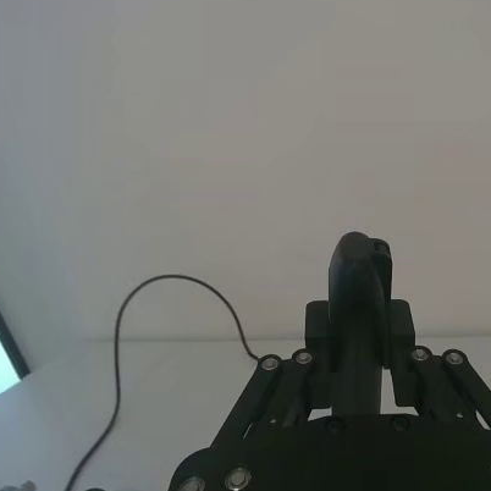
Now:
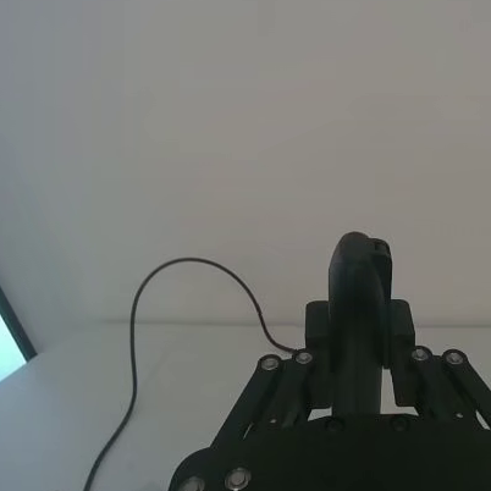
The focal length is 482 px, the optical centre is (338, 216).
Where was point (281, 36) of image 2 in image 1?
[253, 67]
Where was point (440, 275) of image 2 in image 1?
[407, 288]
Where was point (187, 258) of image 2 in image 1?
[170, 275]
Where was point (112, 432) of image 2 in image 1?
[95, 442]
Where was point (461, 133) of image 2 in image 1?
[418, 154]
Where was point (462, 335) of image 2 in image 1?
[428, 345]
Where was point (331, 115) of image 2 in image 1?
[300, 139]
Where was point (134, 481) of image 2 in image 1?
[112, 486]
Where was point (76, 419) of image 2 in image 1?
[61, 430]
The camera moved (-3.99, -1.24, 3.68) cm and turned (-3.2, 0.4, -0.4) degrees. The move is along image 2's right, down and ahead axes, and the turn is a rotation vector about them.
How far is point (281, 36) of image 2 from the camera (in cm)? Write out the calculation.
Same point in image 1: (253, 67)
Lens distortion: small
Corrected for the turn = (253, 67) rotated by (3.2, -0.4, 0.4) degrees = (249, 36)
Shift in x = 249 - 281 = -32 px
Pixels from centre = 249 - 338 = -89 px
Depth = (focal length × move right - pixels from centre × move ahead) / shift = (482 × (-3.99) - (-89) × 3.68) / (-32) = (-1923.18 - (-327.52)) / (-32) = -1595.66 / (-32) = 49.9 cm
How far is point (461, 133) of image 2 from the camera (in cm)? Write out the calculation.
Same point in image 1: (418, 154)
Lens distortion: small
Corrected for the turn = (418, 154) rotated by (3.2, -0.4, 0.4) degrees = (416, 127)
Shift in x = 416 - 461 = -45 px
Pixels from centre = 416 - 338 = 78 px
Depth = (focal length × move right - pixels from centre × move ahead) / shift = (482 × (-3.99) - 78 × 3.68) / (-45) = (-1923.18 - 287.04) / (-45) = -2210.22 / (-45) = 49.1 cm
